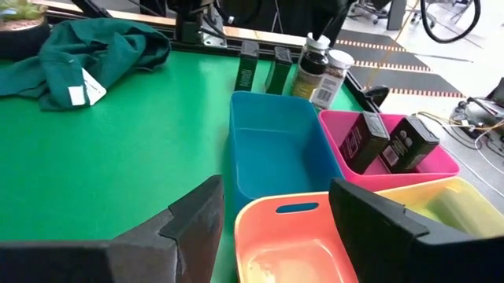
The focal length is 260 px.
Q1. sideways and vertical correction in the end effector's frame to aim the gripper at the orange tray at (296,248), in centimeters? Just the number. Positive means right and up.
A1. [3.6, -16.1]

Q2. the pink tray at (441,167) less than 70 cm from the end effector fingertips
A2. yes

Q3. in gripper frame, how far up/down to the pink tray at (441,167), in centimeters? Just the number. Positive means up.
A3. -11.1

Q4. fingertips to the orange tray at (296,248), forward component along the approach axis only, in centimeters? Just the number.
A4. 13.8

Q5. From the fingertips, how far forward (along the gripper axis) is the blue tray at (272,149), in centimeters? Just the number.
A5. 27.8

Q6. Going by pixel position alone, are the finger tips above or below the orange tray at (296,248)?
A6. above

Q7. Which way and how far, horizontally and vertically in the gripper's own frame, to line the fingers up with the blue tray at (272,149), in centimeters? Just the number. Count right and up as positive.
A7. [1.4, -9.5]

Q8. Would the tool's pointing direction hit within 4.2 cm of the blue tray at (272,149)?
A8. no

